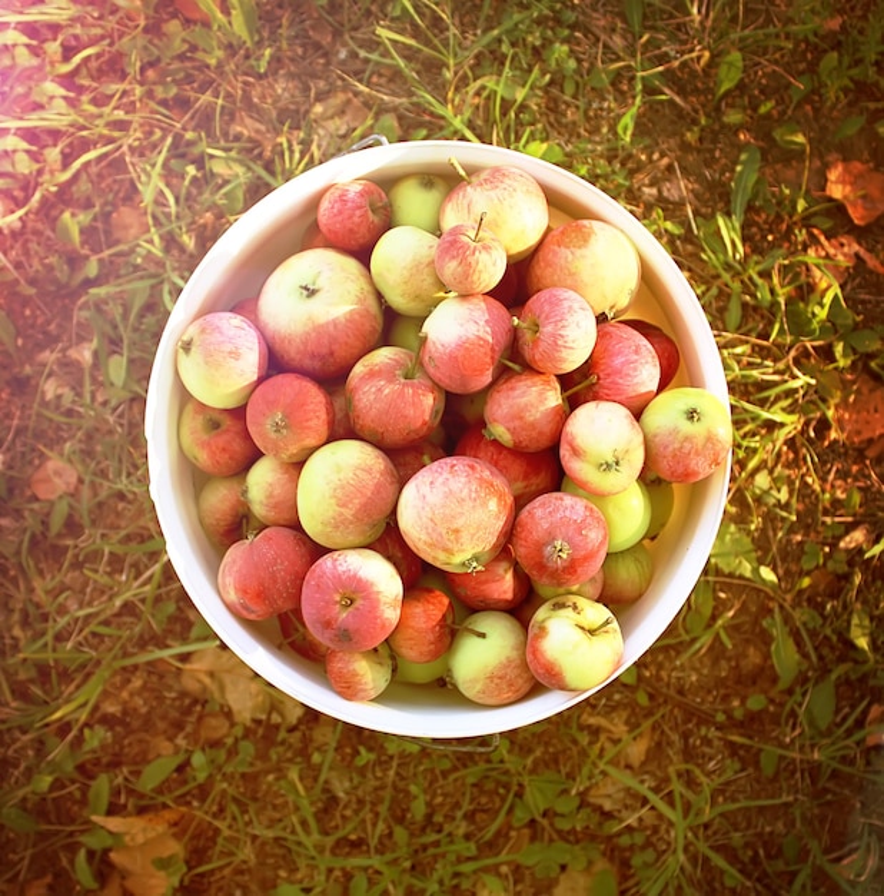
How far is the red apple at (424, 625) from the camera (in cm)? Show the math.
Edge pixels: (420, 587), (420, 663)
Physical size ≈ 3.8 cm
Size in pixels = 663 - 587 = 76 px
Focal length ≈ 1140 px
Depth = focal length × physical size / size in pixels = 1140 × 3.8 / 76 = 57.0 cm
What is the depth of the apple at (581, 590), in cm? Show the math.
Edge pixels: (533, 591), (604, 575)
Physical size ≈ 3.6 cm
Size in pixels = √((604 - 533)² + (591 - 575)²) = 73 px
Depth = focal length × physical size / size in pixels = 1140 × 3.6 / 73 = 56.2 cm
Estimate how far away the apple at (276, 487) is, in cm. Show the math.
Edge pixels: (272, 457), (272, 526)
Physical size ≈ 3.5 cm
Size in pixels = 526 - 457 = 69 px
Depth = focal length × physical size / size in pixels = 1140 × 3.5 / 69 = 57.8 cm
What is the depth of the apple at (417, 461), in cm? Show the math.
Edge pixels: (395, 468), (443, 447)
Physical size ≈ 2.7 cm
Size in pixels = √((443 - 395)² + (468 - 447)²) = 52 px
Depth = focal length × physical size / size in pixels = 1140 × 2.7 / 52 = 59.2 cm
